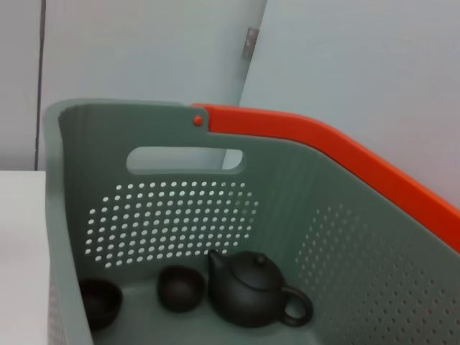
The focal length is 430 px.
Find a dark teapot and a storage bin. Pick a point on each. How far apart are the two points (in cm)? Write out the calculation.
Dark teapot: at (249, 294), depth ≈ 39.7 cm
Storage bin: at (356, 235), depth ≈ 37.7 cm
Gap across the image ≈ 10.8 cm
Depth gap = 39.7 − 37.7 = 2.0 cm
Total distance = √(gap across the image² + depth gap²) = √(10.8² + 2.0²) = 11.0 cm
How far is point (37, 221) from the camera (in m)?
0.476
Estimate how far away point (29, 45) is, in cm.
50.0
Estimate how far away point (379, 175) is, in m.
0.356
